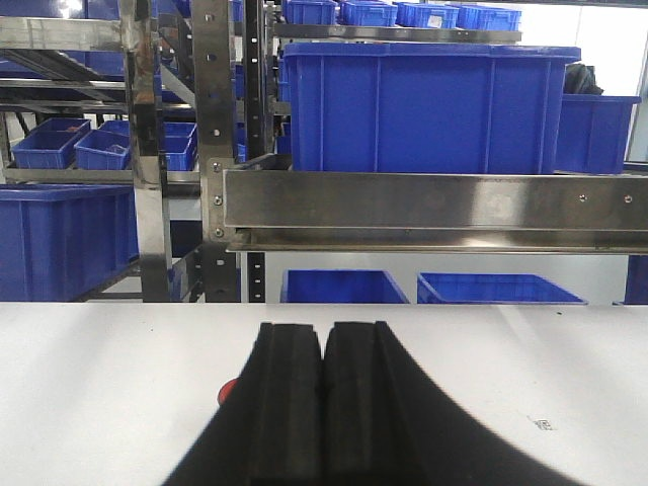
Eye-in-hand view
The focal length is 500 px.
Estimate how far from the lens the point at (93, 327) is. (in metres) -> 0.580 m
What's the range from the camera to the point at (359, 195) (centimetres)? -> 61.2 cm
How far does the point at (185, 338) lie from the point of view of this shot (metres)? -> 0.561 m
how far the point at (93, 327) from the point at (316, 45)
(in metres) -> 0.418 m
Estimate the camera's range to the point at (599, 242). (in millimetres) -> 662 mm
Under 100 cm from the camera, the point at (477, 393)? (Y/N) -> Y
